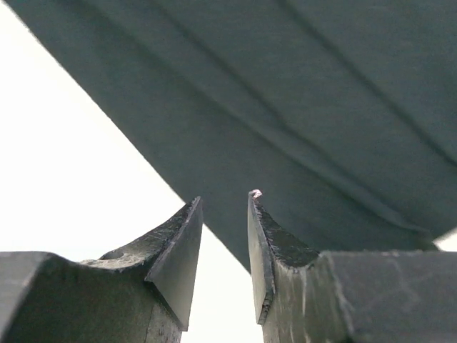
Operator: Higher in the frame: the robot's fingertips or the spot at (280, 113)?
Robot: the spot at (280, 113)
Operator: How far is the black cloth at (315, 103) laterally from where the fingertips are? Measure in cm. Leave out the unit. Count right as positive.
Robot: +6.9
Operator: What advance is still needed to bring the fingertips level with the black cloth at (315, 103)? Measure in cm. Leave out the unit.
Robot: 10.3
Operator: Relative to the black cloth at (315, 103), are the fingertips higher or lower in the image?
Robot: lower
